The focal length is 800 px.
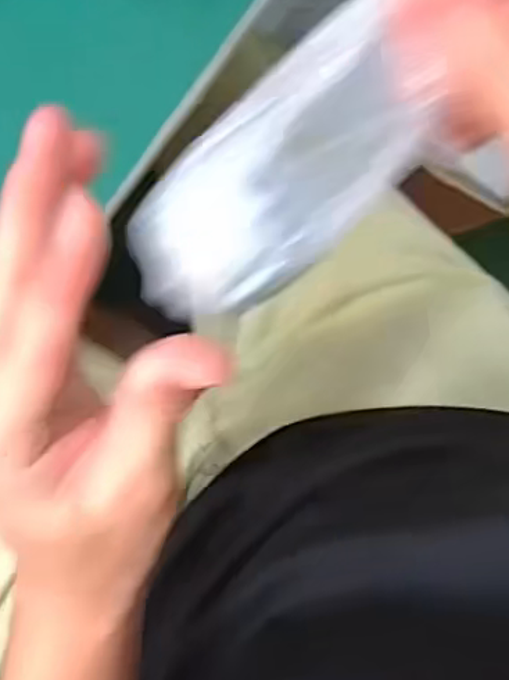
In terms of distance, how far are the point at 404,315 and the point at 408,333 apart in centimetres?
1.6

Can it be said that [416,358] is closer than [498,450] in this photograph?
No

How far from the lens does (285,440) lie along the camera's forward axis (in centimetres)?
45.4

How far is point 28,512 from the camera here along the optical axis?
231mm

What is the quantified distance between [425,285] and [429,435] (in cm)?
12.0

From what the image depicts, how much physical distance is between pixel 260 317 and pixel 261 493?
0.441ft

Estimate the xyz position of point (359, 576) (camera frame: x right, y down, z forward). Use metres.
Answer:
(0.042, 0.093, 0.335)

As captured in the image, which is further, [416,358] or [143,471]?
[416,358]

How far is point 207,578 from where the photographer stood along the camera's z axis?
39.6 centimetres

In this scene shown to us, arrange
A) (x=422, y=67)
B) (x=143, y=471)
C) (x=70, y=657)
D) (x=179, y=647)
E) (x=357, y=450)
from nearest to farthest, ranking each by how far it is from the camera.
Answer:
(x=422, y=67) → (x=143, y=471) → (x=70, y=657) → (x=179, y=647) → (x=357, y=450)

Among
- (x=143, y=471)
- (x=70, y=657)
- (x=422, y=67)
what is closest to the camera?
(x=422, y=67)

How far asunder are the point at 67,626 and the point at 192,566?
141mm

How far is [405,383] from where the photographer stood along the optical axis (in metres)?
0.460

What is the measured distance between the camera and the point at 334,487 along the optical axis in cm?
40.6

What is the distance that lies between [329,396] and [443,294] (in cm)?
9.7

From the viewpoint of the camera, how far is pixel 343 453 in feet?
1.398

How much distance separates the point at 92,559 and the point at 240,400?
0.231 metres

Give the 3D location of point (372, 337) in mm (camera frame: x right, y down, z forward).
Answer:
(71, -2, 488)

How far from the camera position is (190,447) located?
1.479 ft

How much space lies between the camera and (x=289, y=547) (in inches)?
14.83

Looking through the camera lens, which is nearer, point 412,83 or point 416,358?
point 412,83

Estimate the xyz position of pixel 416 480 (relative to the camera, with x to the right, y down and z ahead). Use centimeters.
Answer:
(7.3, 6.3, 37.7)

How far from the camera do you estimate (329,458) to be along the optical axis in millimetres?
427
